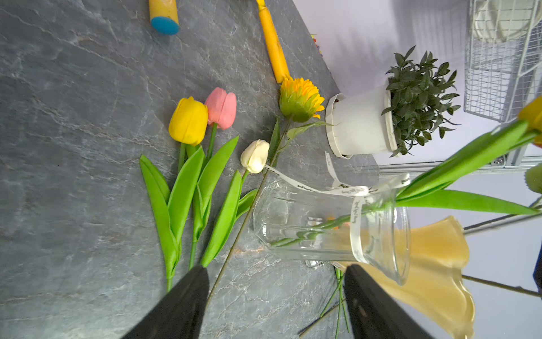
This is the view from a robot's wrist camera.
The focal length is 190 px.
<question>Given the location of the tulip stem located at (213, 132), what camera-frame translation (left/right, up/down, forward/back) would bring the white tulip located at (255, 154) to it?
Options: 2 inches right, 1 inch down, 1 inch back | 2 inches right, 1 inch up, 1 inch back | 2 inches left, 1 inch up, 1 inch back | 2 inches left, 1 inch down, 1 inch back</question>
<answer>2 inches left, 1 inch up, 1 inch back</answer>
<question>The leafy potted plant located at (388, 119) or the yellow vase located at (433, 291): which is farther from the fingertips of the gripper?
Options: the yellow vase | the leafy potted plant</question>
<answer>the leafy potted plant</answer>
